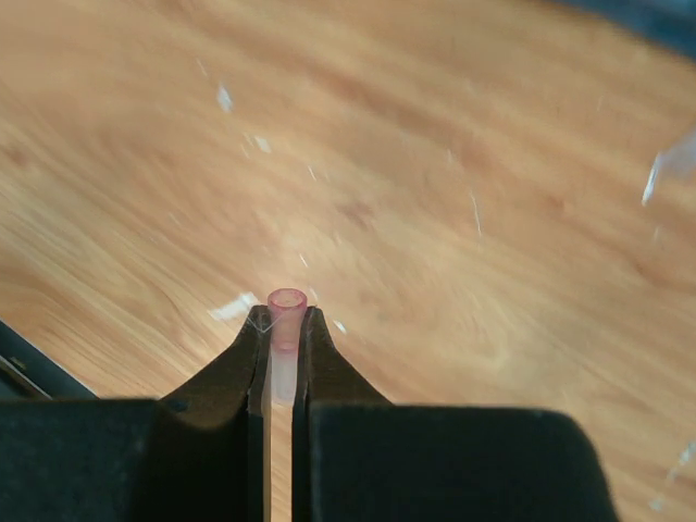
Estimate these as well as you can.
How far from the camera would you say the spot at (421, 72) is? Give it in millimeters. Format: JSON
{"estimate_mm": 278}
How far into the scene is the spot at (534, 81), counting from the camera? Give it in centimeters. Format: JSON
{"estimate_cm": 26.7}
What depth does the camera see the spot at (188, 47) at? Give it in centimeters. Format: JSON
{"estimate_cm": 30.6}
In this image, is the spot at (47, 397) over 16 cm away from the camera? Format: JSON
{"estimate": true}
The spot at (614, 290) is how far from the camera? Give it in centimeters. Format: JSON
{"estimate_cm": 26.0}
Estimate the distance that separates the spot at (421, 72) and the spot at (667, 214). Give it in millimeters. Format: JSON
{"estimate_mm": 152}
